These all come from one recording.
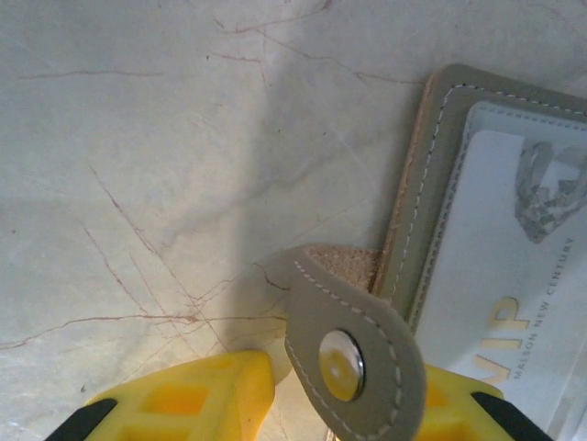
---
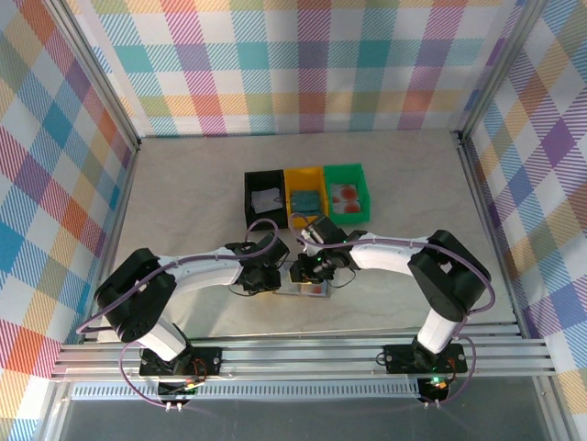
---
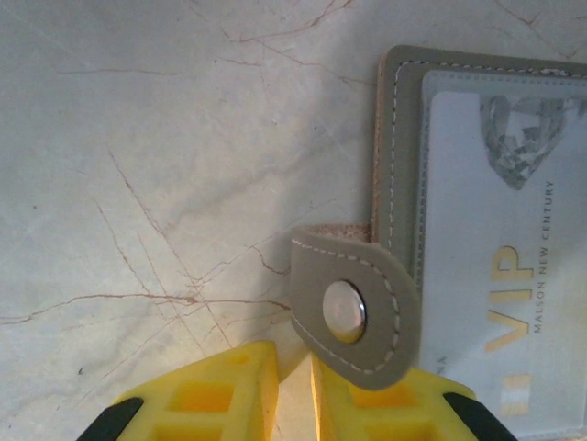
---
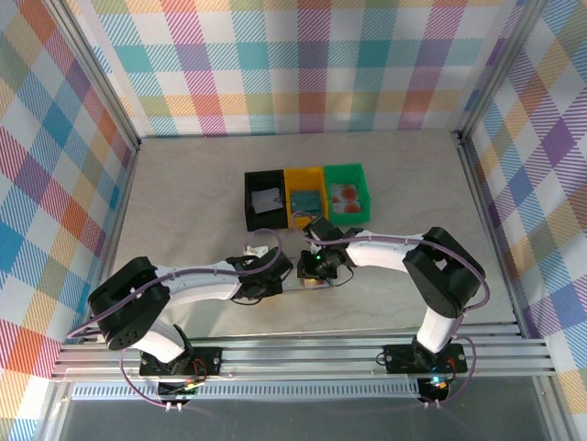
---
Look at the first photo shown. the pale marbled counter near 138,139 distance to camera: 68 millimetres
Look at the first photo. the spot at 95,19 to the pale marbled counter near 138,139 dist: 21 millimetres
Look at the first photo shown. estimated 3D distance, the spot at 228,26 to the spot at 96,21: 23 millimetres
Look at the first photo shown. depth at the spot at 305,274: 69 millimetres
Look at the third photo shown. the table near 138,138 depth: 78 millimetres
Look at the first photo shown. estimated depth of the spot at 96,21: 62 millimetres
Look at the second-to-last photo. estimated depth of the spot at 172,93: 78 millimetres
